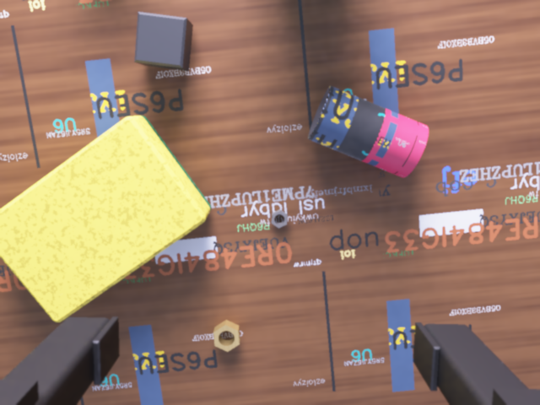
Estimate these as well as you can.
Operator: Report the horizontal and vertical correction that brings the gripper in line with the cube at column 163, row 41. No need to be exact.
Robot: 6 centimeters to the left, 10 centimeters up
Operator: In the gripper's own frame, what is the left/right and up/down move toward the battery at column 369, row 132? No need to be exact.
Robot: 6 centimeters to the right, 6 centimeters up
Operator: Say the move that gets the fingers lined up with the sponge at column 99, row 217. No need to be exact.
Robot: 10 centimeters to the left, 1 centimeter up
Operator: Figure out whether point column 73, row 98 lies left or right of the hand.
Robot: left
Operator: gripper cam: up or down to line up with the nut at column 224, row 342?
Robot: down
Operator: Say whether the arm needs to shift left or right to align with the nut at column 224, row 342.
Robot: left
